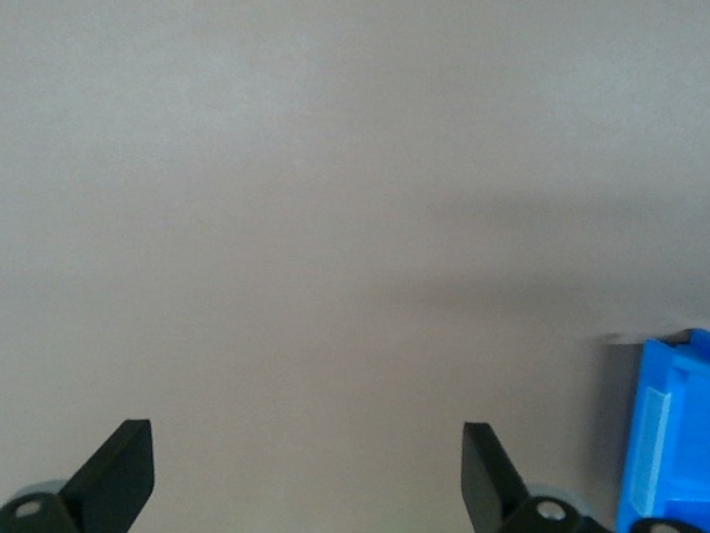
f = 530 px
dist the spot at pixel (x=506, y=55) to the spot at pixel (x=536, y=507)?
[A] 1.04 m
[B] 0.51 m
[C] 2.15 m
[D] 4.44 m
B
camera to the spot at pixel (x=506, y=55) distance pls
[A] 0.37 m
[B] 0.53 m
B
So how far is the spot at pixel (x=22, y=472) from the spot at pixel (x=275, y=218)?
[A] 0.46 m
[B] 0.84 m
A
